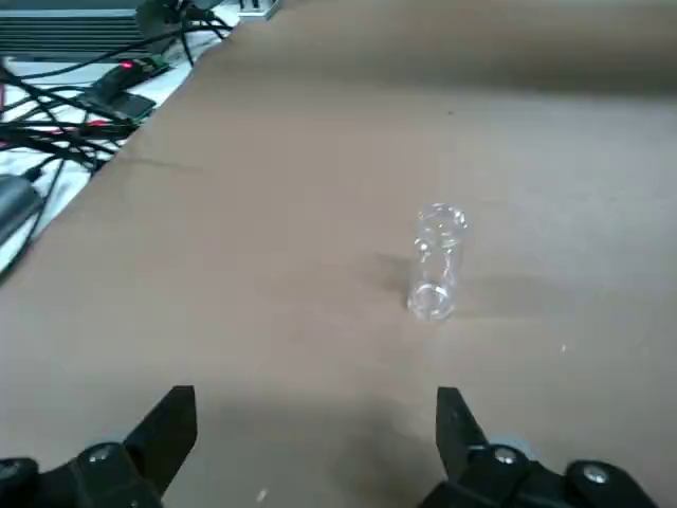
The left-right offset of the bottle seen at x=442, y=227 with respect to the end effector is 7 centimeters right.
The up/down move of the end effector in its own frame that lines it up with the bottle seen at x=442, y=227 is 6 centimeters up.
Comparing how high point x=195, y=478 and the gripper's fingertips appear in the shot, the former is lower.
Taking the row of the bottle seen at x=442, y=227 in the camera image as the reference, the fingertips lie below it.
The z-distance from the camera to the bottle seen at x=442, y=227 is 24 centimeters.
